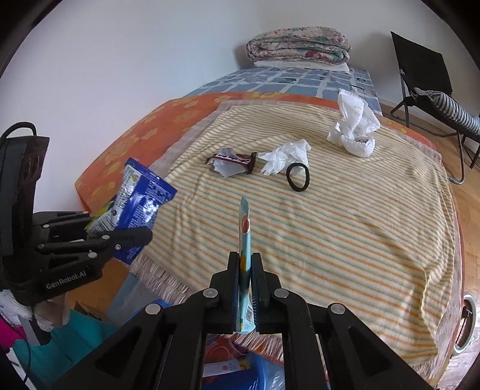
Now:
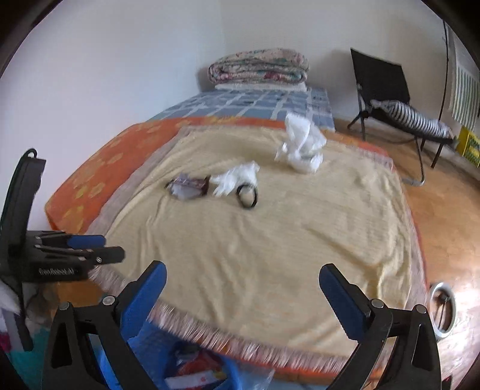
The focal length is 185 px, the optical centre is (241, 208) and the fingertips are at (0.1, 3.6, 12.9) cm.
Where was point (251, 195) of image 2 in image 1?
[303, 176]
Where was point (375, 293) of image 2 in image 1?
[419, 302]
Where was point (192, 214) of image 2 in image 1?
[234, 194]
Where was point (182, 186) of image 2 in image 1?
[225, 162]
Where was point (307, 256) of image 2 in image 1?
[358, 253]
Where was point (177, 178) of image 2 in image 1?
[220, 153]
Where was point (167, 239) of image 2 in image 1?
[206, 221]
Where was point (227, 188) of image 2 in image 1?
[277, 167]
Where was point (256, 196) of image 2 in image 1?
[308, 178]
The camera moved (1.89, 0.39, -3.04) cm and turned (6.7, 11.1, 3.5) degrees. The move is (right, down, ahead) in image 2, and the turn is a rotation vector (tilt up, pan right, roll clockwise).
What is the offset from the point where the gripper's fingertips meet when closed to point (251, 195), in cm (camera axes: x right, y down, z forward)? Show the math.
Match in image 1: (303, 176)
Lens distortion: too large to triangulate
Estimated depth ≈ 32.2 cm
Right of the camera = (x - centre x) × depth / focal length = (251 - 241) × 32.2 / 185 = 1.7 cm
Down from the camera = (y - centre y) × depth / focal length = (195 - 208) × 32.2 / 185 = -2.3 cm
From the fingertips = (right, down, depth) - fingertips = (1.7, -2.3, 32.2) - (0.1, 3.6, 12.9) = (1.6, -5.9, 19.3) cm
Between the fingers? no
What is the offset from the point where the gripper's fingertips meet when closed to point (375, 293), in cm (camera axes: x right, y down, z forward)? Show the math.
Match in image 1: (419, 302)
Lens distortion: too large to triangulate
Estimated depth ≈ 18.1 cm
Right of the camera ≈ 18.1 cm
Down from the camera ≈ 11.5 cm
From the fingertips = (right, down, depth) - fingertips = (18.1, 11.5, 18.1) - (0.1, 3.6, 12.9) = (18.0, 7.9, 5.2) cm
Between the fingers? no
